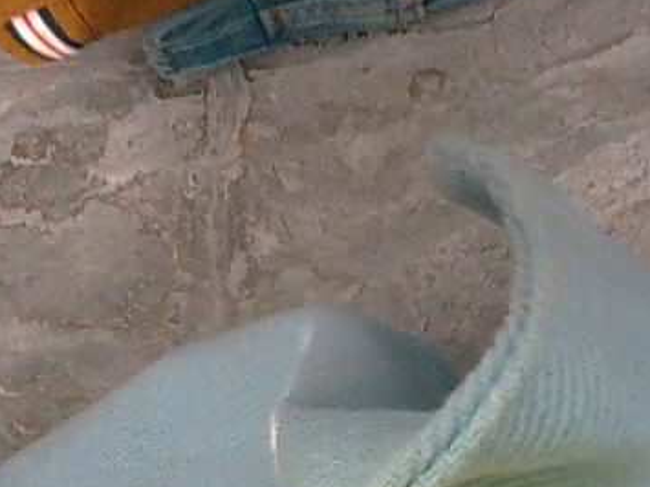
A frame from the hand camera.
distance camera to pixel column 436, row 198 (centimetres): 27
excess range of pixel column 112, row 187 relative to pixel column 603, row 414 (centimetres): 20
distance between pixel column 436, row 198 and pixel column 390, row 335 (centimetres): 5
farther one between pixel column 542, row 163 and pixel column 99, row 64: pixel column 99, row 64
